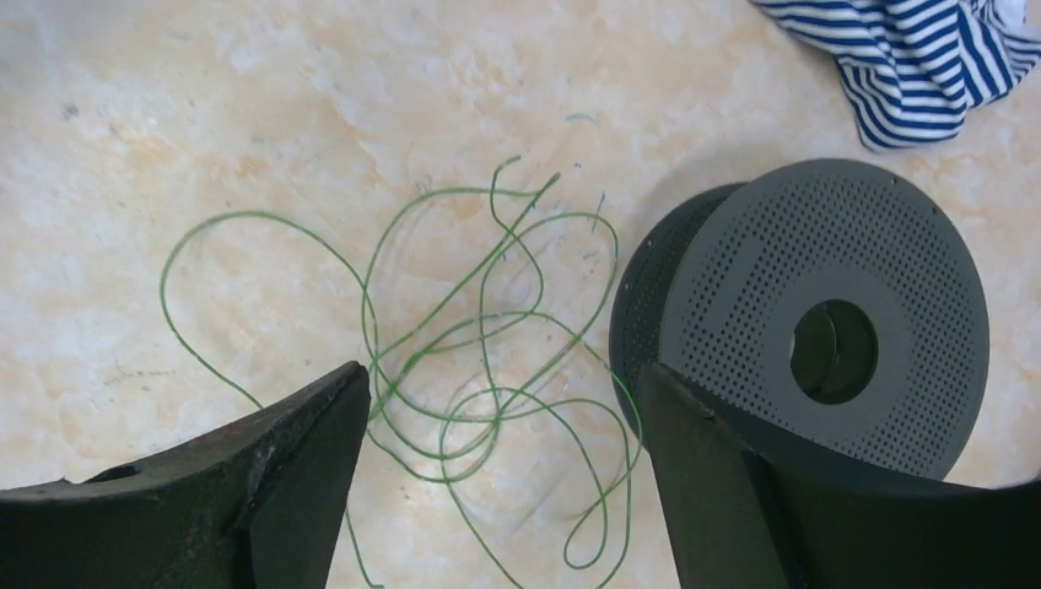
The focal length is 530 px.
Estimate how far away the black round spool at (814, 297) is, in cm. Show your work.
Actual size: about 20.0 cm
Edges: (637, 248), (987, 346)
Size in pixels = sqrt((987 - 637)^2 + (346 - 248)^2) = 363 px
Distance from the camera = focal length * actual size / size in pixels = 530 * 20.0 / 363 = 29.2 cm
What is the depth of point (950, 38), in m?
0.31
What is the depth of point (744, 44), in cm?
33.1
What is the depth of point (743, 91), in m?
0.33
